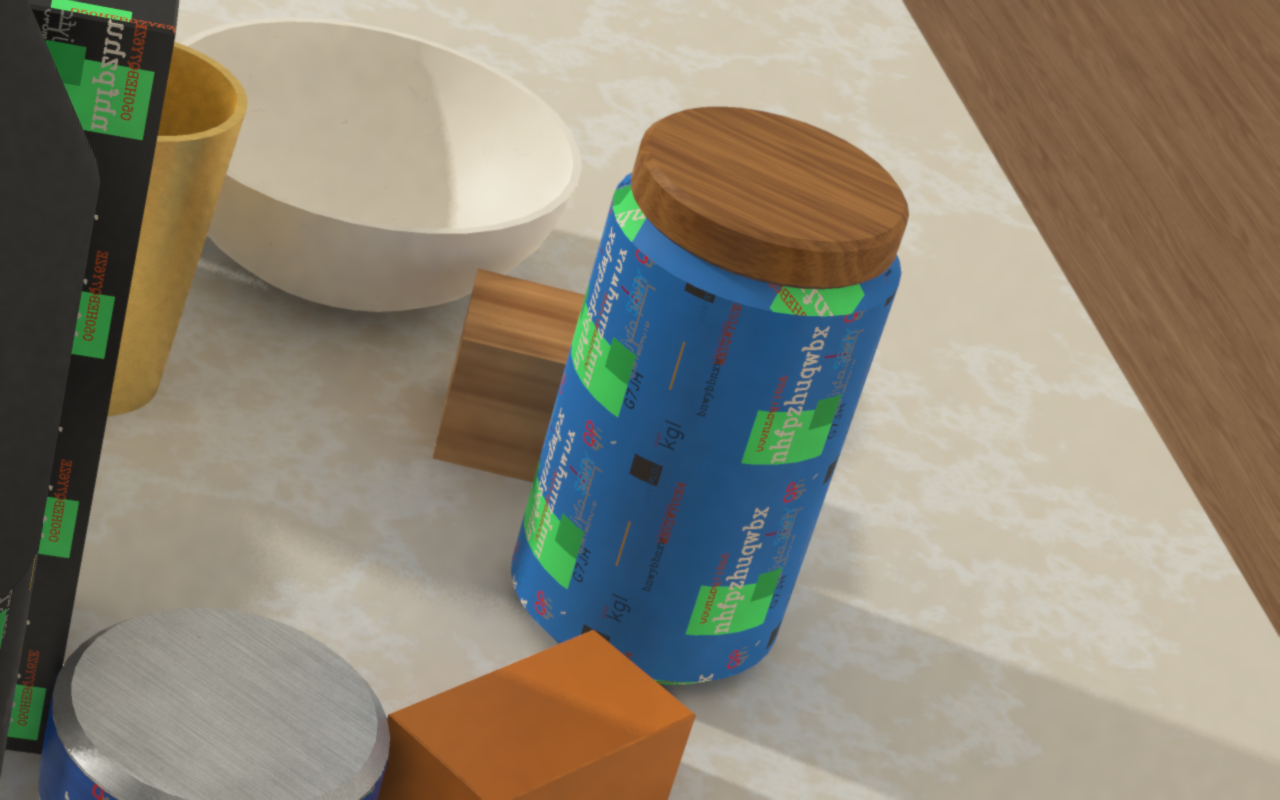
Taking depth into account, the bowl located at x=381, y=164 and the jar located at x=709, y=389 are twenty-nine centimetres apart.
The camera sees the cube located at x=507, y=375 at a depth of eighty-six centimetres.
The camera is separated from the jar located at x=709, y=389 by seventy-five centimetres.
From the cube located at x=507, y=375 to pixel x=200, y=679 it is nineteen centimetres.
